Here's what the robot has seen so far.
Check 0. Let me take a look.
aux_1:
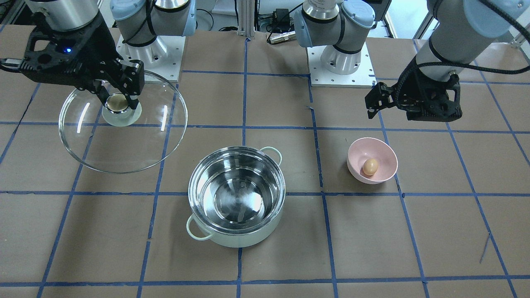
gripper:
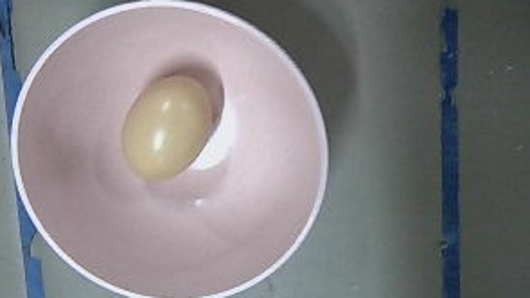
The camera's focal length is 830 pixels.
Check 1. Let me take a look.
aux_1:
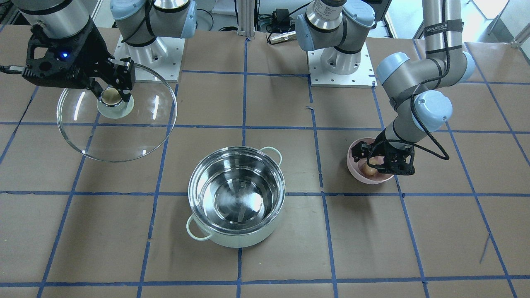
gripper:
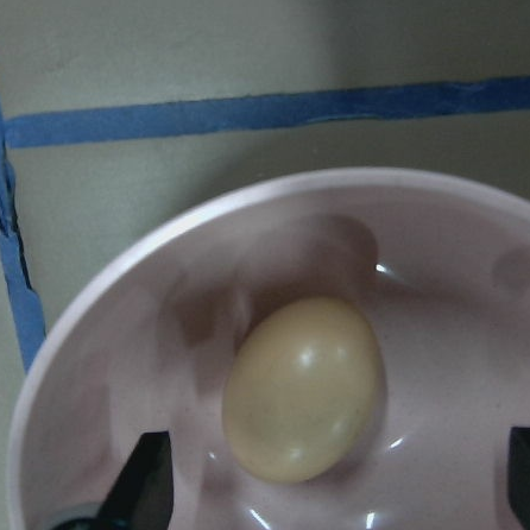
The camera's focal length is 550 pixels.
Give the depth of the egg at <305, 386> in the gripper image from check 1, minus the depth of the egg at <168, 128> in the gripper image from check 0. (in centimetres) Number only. -27.3
